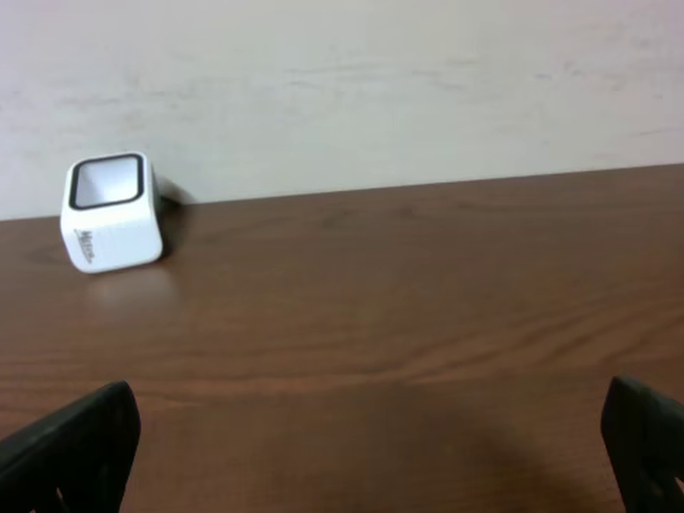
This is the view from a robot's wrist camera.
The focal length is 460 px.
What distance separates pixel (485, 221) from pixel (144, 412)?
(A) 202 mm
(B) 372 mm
B
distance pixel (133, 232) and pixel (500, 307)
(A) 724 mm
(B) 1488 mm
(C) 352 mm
C
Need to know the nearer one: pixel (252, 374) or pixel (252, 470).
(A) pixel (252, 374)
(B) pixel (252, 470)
B
